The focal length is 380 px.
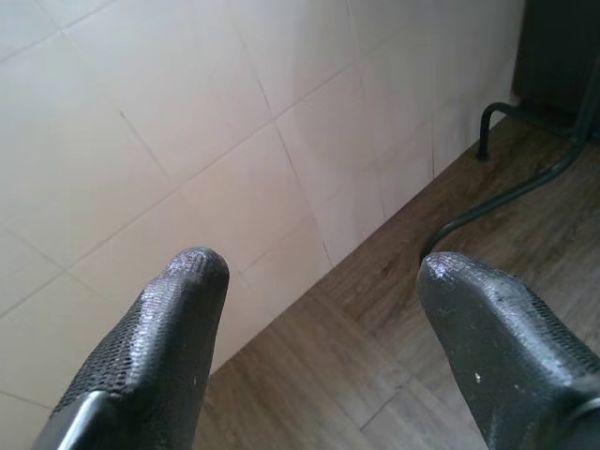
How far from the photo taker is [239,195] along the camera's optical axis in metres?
0.653

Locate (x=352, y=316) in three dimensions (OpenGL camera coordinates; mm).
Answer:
(112, -206, -861)

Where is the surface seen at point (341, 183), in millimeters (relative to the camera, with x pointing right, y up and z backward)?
(84, 89, -812)

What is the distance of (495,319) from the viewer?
0.069 m

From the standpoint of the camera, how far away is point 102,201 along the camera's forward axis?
0.513 m

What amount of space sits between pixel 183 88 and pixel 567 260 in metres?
0.824

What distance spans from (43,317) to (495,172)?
39.57 inches

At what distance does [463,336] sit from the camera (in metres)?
0.082

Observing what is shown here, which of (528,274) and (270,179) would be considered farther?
(528,274)

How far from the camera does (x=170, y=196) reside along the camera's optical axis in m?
0.570

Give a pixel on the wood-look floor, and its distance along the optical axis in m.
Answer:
[375,375], 0.770 m

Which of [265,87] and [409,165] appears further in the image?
[409,165]

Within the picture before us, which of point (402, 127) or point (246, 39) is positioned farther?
point (402, 127)

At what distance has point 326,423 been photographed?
73.9 cm

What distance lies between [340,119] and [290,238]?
260 millimetres

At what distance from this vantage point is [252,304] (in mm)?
830

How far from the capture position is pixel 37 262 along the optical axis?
504 mm

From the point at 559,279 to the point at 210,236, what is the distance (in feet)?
2.327
